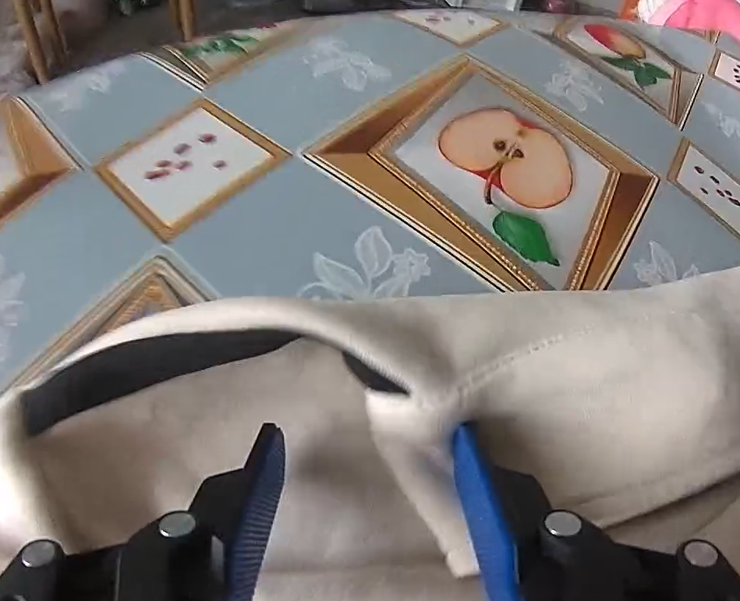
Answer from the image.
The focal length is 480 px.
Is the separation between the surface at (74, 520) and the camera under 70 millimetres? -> no
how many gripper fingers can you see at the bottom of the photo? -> two
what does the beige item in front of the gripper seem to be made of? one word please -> fabric
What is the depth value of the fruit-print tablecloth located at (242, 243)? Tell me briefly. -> It's 174 millimetres away.
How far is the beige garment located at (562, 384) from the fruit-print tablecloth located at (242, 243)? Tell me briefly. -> approx 122 millimetres
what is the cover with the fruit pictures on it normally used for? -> it's used to cover and protect a table.
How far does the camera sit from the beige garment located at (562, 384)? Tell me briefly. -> The beige garment located at (562, 384) sits about 123 millimetres away.
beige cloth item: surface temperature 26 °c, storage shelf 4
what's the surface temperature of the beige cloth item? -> 26 °c
